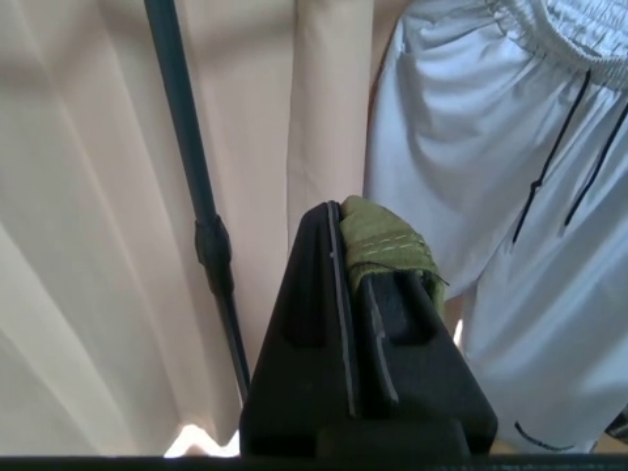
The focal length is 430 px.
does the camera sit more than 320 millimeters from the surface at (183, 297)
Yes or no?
yes
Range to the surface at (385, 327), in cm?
9 centimeters from the camera.
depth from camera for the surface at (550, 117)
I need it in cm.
Estimated at 49 centimeters.
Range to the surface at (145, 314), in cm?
That's 76 centimeters.
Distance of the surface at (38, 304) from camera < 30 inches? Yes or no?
yes
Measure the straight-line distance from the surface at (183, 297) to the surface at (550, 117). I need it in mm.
About 564 millimeters apart.
